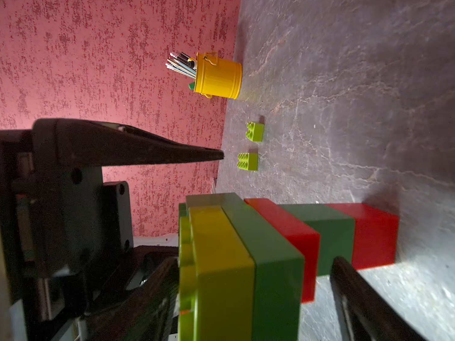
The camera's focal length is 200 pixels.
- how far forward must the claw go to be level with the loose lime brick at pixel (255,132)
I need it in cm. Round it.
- Around 29 cm forward.
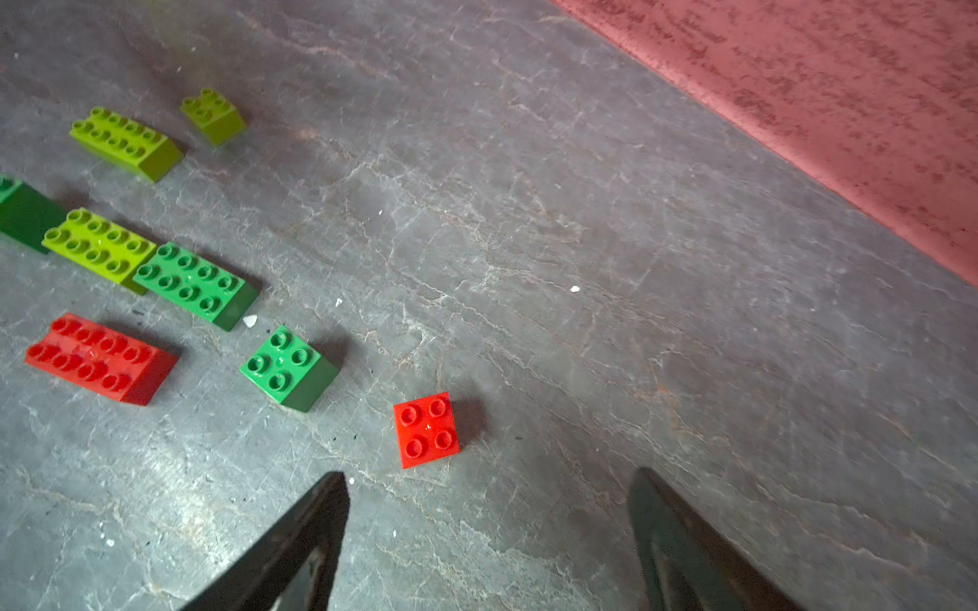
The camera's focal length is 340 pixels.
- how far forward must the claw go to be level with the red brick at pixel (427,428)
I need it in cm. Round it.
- Around 8 cm forward.
